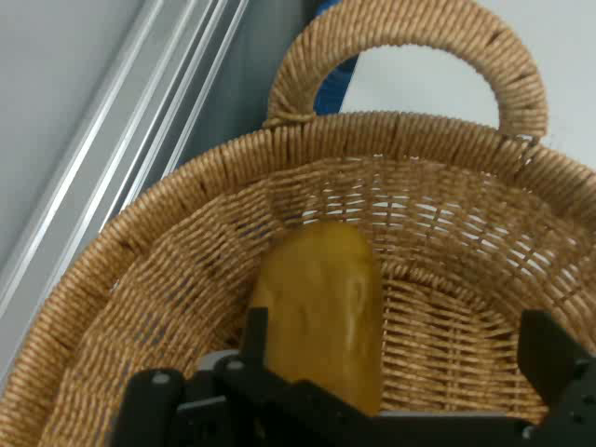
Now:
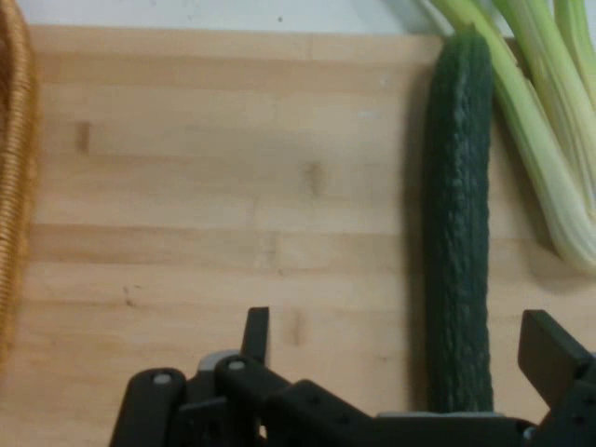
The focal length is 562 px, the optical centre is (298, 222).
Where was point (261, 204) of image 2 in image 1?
out of view
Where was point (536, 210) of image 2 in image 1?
out of view
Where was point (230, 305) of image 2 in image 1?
out of view
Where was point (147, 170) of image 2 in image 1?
out of view
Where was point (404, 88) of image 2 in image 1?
out of view
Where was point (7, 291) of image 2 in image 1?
out of view
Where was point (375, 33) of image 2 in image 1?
out of view
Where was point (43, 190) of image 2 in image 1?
out of view
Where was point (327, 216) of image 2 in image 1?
out of view
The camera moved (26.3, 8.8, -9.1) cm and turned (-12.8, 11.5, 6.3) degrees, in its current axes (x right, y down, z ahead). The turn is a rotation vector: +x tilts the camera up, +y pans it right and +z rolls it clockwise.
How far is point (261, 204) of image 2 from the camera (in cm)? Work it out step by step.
Match in image 1: out of view, so can't triangulate
Depth by eye: about 35.8 cm
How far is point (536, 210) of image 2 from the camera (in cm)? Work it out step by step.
Match in image 1: out of view, so can't triangulate
Depth by eye: about 35.7 cm
